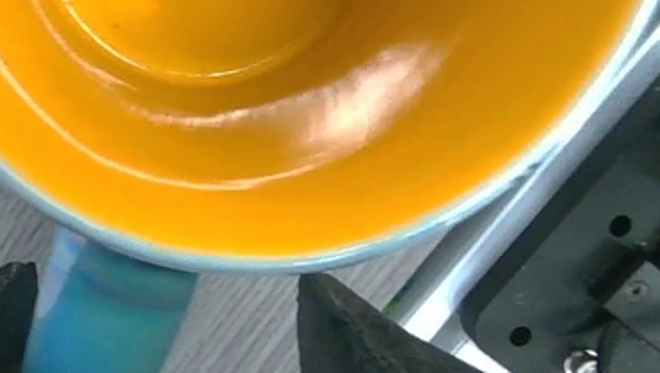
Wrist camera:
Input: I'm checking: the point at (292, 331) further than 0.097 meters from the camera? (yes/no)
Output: Yes
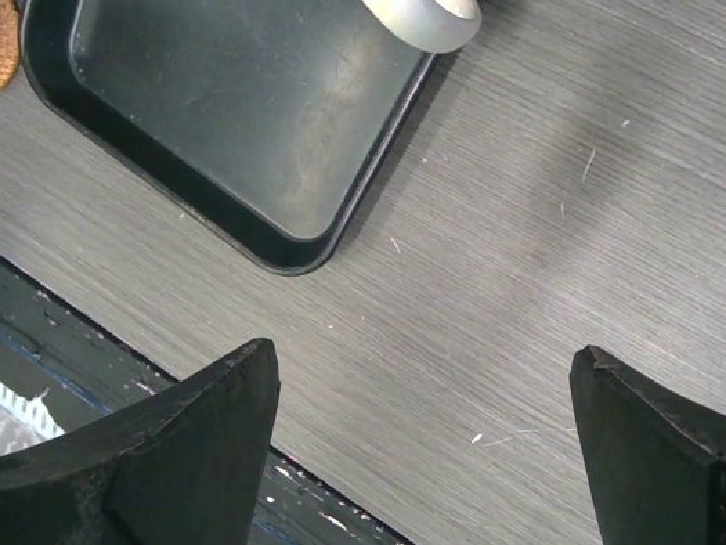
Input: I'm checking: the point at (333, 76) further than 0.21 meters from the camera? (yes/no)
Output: Yes
